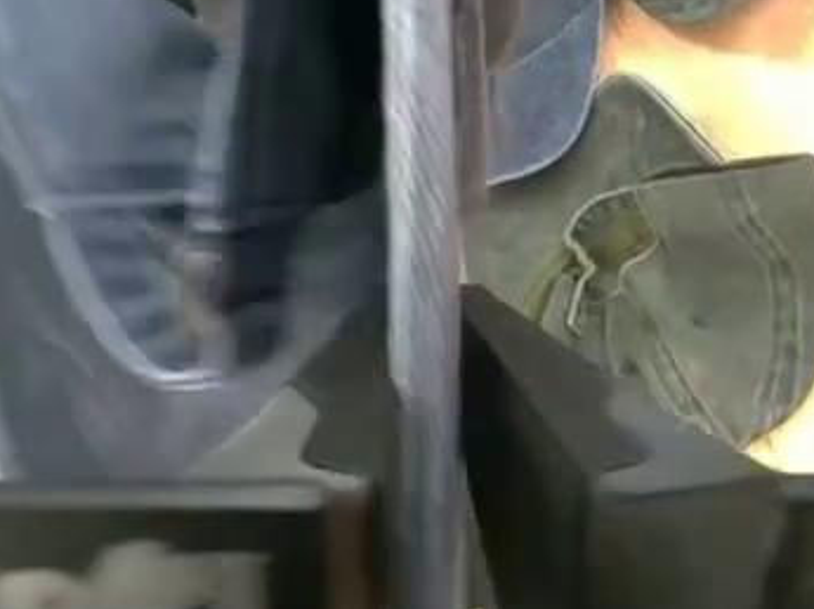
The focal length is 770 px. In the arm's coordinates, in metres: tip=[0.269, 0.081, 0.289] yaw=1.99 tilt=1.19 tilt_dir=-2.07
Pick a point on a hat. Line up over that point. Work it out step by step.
Hat: at (421, 199)
Where the gripper would land: right of the image
Gap right in the image: about 0.027 m (as if seen from straight overhead; perspective puts the point's pixel left of the landing spot)
Gap up in the image: about 0.002 m
Image right, in the arm's axes = (cos(yaw), sin(yaw)) = (cos(1.99), sin(1.99)) = (-0.407, 0.913)
Image up, in the arm's axes = (-sin(yaw), cos(yaw)) = (-0.913, -0.407)
Move = gap right * image right + gap up * image up = 0.027 * (-0.407, 0.913) + 0.002 * (-0.913, -0.407) = (-0.013, 0.024) m
New position = tip + move = (0.269, 0.081) + (-0.013, 0.024) = (0.256, 0.105) m
Length of the move = sqrt((-0.013)^2 + 0.024^2) = 0.027 m
Lined up to begin with (within 0.02 m)? 0.027 >= 0.02, so no
